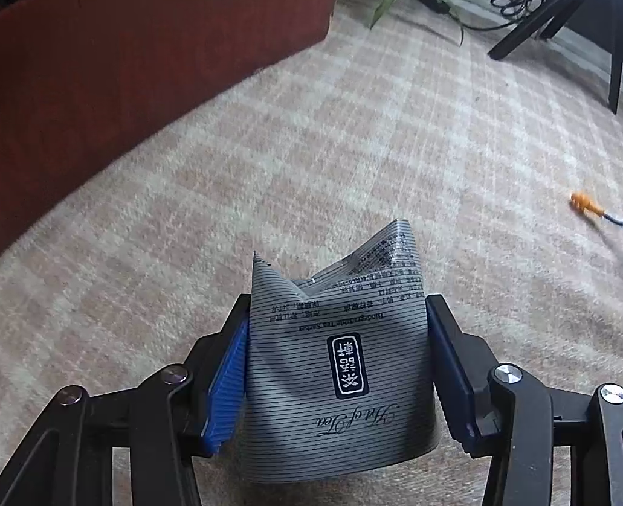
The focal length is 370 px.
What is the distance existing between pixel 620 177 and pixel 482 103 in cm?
14.6

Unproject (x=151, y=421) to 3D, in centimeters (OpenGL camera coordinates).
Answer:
(-3.4, -3.6, -6.7)

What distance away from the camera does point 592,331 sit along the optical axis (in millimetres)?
159

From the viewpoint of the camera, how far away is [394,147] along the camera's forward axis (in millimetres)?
207

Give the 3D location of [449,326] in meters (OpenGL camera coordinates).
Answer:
(0.038, -0.021, -0.098)

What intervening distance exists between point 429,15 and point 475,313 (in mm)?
324

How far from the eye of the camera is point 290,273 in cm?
15.9

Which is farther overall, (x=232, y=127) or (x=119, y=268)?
(x=232, y=127)

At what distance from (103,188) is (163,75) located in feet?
0.214

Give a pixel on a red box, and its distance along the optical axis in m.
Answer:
[107,77], 0.138 m

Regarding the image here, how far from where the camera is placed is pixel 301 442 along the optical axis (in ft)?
0.303

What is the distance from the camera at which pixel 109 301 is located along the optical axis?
5.61 inches

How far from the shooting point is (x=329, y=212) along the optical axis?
17.8 centimetres

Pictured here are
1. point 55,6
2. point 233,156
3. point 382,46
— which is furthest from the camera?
point 382,46

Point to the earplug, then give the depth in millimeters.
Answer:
(583, 204), 203 millimeters

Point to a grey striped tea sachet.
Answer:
[343, 367]

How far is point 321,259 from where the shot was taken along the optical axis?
0.540ft

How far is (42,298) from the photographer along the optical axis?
13.7 centimetres

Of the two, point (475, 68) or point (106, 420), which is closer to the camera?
point (106, 420)

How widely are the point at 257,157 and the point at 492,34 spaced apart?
0.322 m
